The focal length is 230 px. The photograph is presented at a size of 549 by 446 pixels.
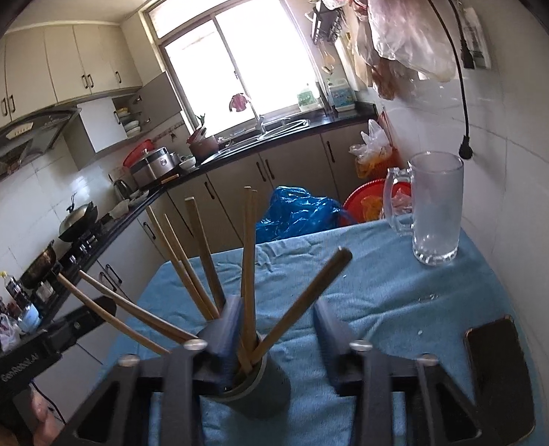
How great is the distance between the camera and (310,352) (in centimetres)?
24.3

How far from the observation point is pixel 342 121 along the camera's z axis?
112.4 cm

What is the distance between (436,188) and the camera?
0.228m

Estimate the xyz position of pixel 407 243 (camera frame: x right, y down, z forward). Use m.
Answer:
(0.225, 0.030, 0.339)

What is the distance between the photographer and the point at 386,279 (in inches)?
11.71

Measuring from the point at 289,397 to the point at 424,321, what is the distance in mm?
185

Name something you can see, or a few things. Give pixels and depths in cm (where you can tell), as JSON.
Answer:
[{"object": "upright chopsticks", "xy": [248, 253], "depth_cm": 17.4}, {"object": "dark phone", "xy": [497, 372]}, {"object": "glass mug", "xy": [436, 208]}]

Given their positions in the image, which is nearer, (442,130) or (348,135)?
(442,130)

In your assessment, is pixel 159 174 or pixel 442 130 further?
pixel 159 174

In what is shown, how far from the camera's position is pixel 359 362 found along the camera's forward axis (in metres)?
0.067

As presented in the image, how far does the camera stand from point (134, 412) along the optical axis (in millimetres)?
41

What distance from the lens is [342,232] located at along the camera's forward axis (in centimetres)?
42.4

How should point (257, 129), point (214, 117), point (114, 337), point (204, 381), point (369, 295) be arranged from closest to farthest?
point (204, 381) → point (369, 295) → point (114, 337) → point (257, 129) → point (214, 117)

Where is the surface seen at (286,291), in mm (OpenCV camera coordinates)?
(18, 107, 351)

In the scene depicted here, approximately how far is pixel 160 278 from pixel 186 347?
1.720 feet

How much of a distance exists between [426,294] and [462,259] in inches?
3.66

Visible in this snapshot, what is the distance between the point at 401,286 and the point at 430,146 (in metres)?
0.545

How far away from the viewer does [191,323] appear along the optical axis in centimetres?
35.4
